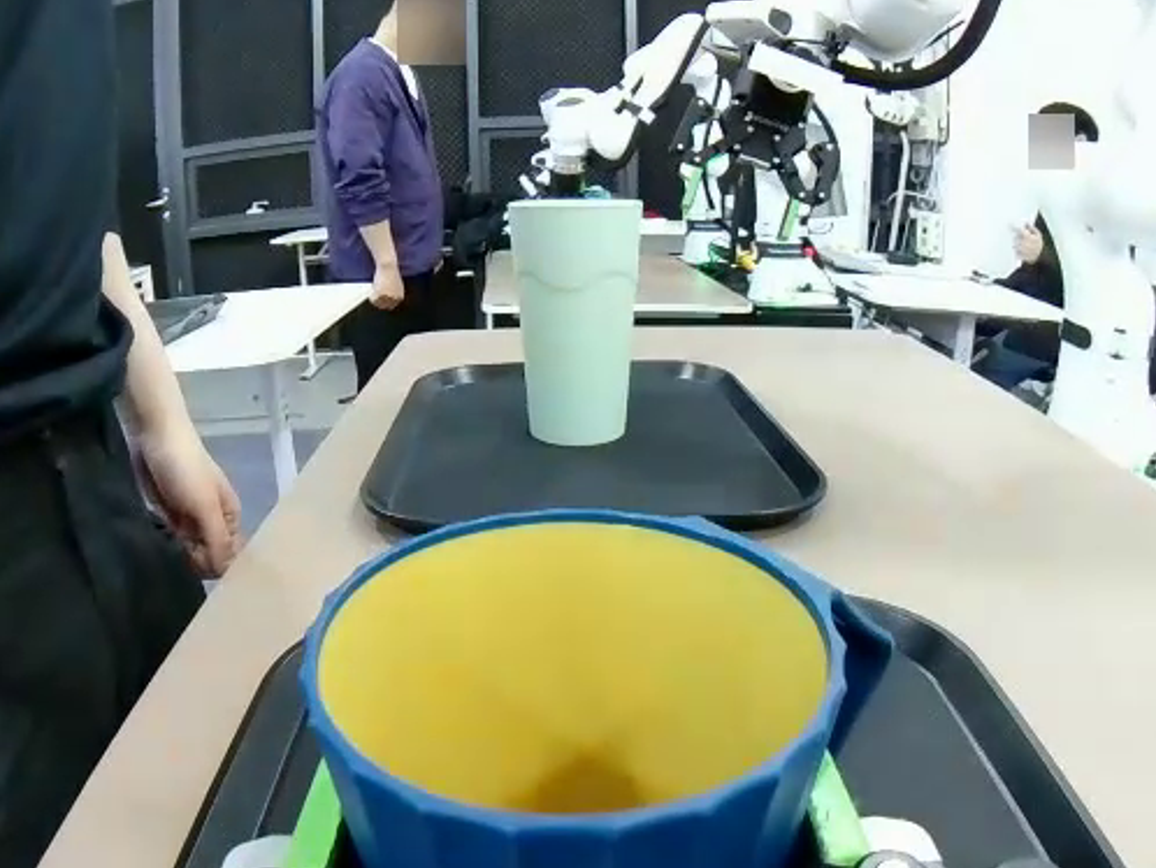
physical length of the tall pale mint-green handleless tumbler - 16 cm
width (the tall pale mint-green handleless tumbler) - 7 cm
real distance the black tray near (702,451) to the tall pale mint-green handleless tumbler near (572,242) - 16 cm
